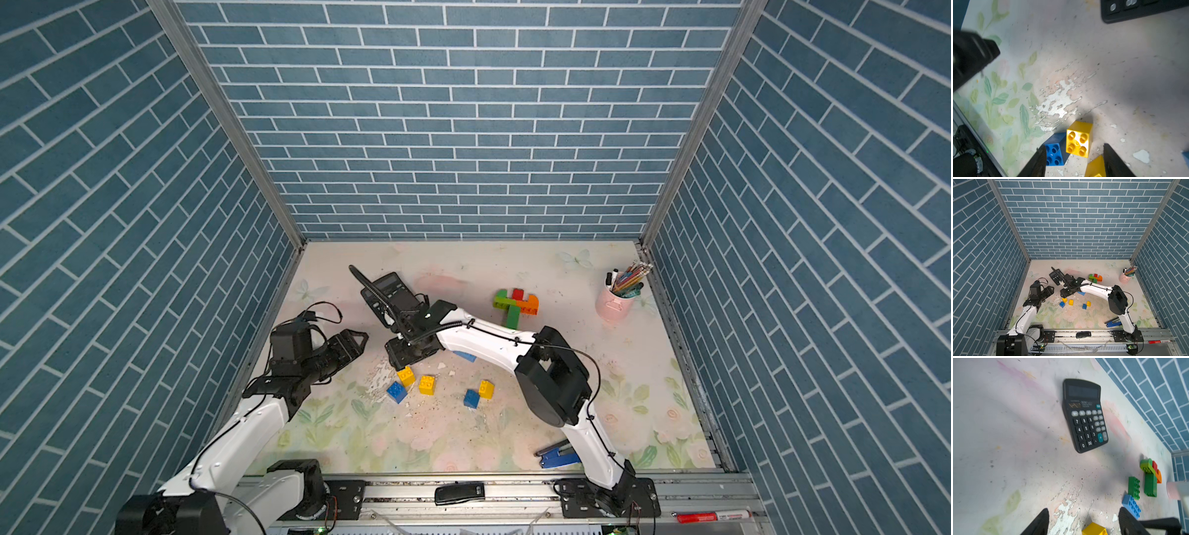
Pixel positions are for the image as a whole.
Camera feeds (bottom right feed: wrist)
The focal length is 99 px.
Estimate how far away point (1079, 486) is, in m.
0.217
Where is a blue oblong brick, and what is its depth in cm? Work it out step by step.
Location: (1131, 505)
Edges: (1123, 497), (1139, 513)
Apparent size = √((1139 − 1123)² + (513 − 497)²) = 23 px
Real size ≈ 6.8 cm
Depth = focal length × real size / apparent size = 99 × 6.8 / 23 = 29.3 cm
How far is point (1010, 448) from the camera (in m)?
0.155
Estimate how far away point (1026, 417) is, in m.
0.177
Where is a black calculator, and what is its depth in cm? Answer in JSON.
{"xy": [1084, 415], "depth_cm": 23.3}
